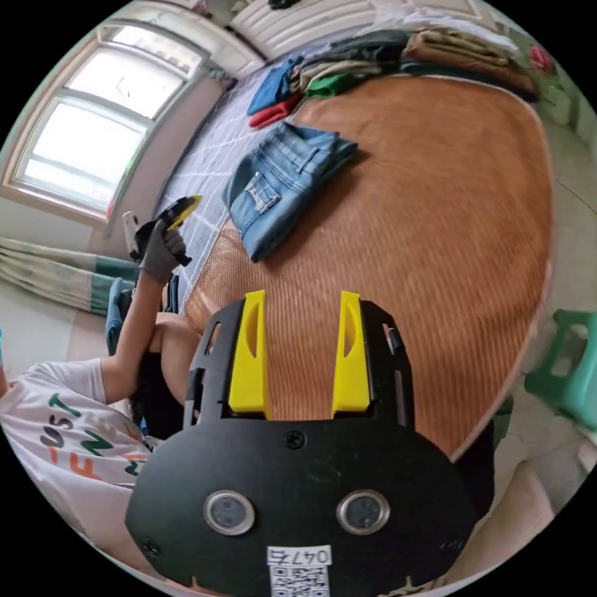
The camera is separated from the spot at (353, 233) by 24.3cm.
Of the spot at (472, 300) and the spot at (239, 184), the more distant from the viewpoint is the spot at (239, 184).
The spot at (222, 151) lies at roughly 64.4cm from the camera.
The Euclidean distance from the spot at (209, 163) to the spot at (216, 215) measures 46.5cm.
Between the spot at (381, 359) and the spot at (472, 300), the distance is 16.5cm.
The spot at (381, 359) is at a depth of 7.3cm.
